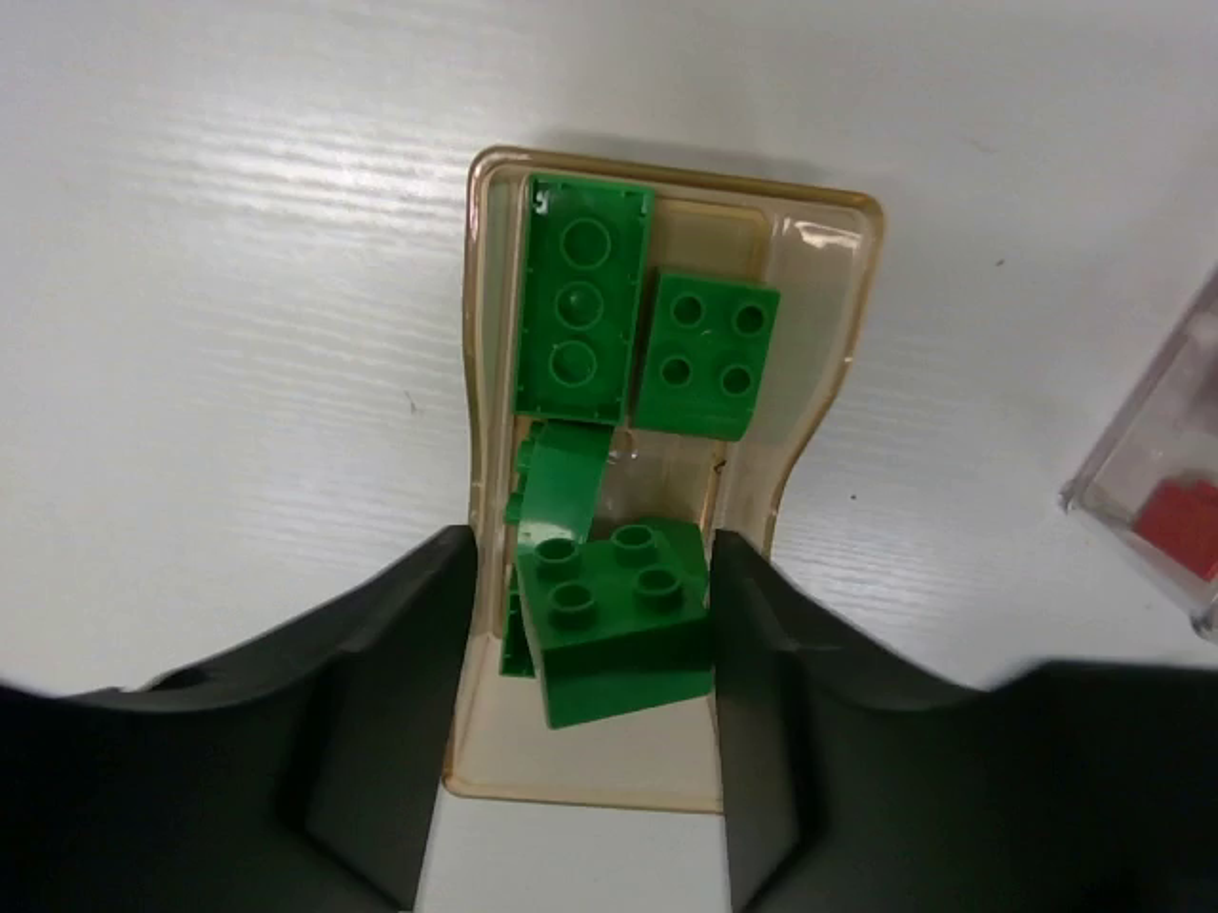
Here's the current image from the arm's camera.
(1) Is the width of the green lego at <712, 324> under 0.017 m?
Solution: no
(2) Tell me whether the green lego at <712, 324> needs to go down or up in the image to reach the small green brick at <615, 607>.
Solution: down
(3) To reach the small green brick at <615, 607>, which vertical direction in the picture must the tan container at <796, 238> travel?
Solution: down
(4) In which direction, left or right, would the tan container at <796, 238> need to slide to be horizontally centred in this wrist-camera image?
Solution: left
